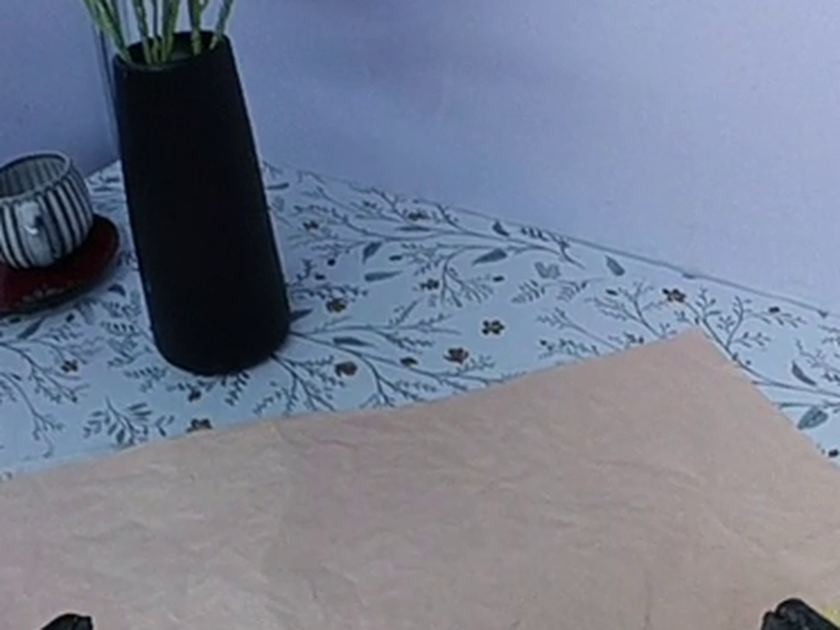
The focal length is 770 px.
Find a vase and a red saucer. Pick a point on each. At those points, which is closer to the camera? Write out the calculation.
Vase: at (206, 251), depth ≈ 45.2 cm
Red saucer: at (1, 290), depth ≈ 57.6 cm
Compare the depths: 45.2 < 57.6
Closer: vase
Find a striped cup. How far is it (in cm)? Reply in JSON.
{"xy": [37, 215], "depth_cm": 54.9}
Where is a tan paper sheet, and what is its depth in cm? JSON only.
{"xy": [477, 601], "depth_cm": 34.7}
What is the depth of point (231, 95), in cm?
42.8
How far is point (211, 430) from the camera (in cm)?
43.7
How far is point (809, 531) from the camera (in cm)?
36.4
